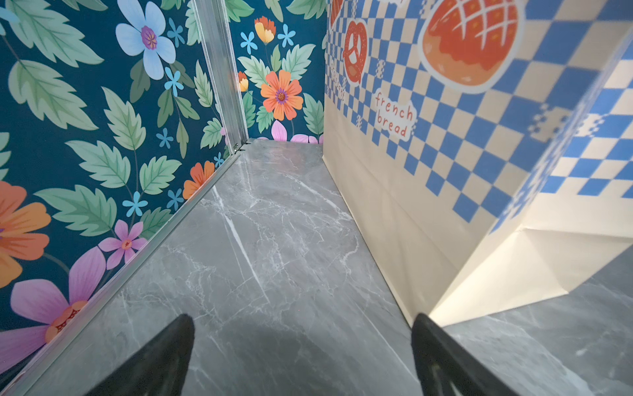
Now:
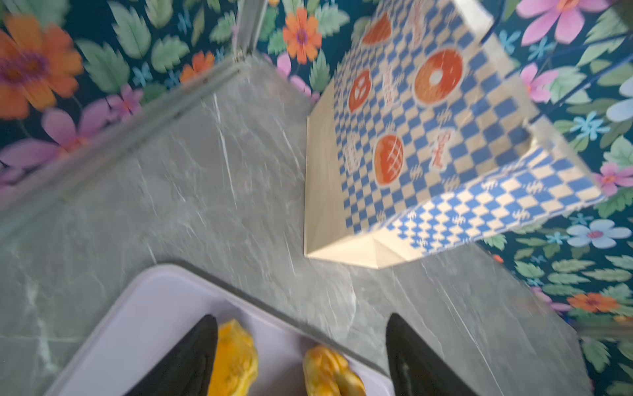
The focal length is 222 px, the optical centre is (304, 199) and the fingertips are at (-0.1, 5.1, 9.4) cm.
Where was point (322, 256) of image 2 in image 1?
[449, 318]
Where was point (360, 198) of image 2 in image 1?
[457, 150]
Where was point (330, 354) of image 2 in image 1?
out of view
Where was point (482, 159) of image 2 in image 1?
out of view
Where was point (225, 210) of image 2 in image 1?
[252, 311]
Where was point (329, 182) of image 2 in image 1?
[383, 184]
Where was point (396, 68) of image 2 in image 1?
out of view
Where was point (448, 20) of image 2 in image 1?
out of view
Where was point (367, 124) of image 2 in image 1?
[389, 57]
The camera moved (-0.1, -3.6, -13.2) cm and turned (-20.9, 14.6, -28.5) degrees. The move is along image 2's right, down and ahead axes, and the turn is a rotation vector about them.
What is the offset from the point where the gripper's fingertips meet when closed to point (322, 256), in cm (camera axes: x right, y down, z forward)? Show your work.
Match in image 1: (449, 318)
Lens distortion: small
Without the rotation = (449, 318) rotated by (20.9, -14.6, 28.5) degrees = (328, 254)
Disparity in x = 328 - 322 = 6 px, too small to triangulate
Estimated depth: about 34.5 cm
Right of the camera: about 2.7 cm
Down from the camera: about 8.3 cm
From the fingertips = (right, down, depth) - fingertips = (2.7, 8.3, 34.5) - (-0.1, 5.1, 9.4) = (2.8, 3.2, 25.1) cm
Between the fingers? no
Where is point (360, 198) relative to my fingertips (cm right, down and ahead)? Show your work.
Match in image 1: (457, 150)
Lens distortion: small
Without the rotation = (457, 150) rotated by (20.9, -14.6, 28.5) degrees = (418, 138)
Disparity in y = 138 - 198 = -60 px
Pixels from centre = 138 - 199 = -61 px
Depth = (focal length * move down - pixels from centre * move ahead) / disparity = (222 * (-3.6) - (-61) * (-13.2)) / (-60) = (-799.2 - 805.2) / (-60) = -1604.4 / (-60) = 26.7 cm
Right of the camera = (x - centre x) * depth / focal length = (360 - 304) * 26.7 / 222 = 6.7 cm
Down from the camera = (y - centre y) * depth / focal length = (198 - 199) * 26.7 / 222 = -0.1 cm
From the fingertips = (right, down, depth) - fingertips = (6.7, -0.1, 26.7) - (-0.1, 5.1, 9.4) = (6.8, -5.2, 17.3) cm
Between the fingers? no
